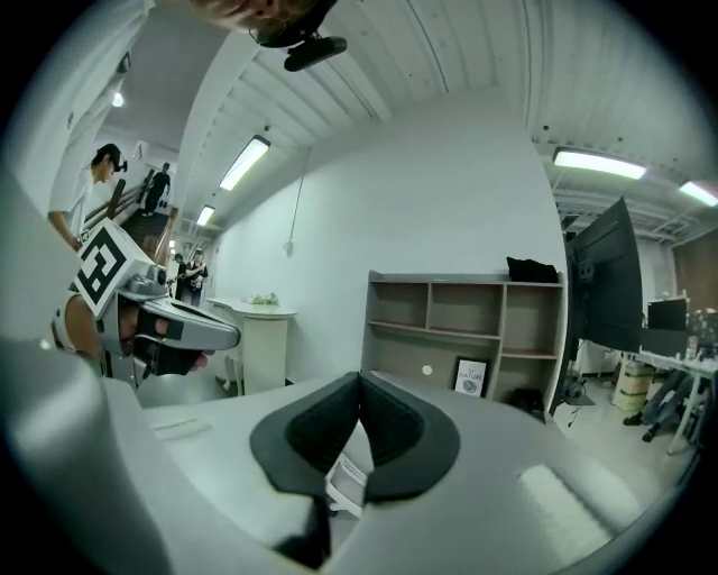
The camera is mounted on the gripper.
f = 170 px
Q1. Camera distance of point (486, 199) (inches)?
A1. 27.3

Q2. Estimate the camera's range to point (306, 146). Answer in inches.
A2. 67.2

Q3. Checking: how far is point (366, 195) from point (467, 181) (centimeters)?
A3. 65.8

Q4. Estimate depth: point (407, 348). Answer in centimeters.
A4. 84.9

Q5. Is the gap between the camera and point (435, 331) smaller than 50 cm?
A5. no

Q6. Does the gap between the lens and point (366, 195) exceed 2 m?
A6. no

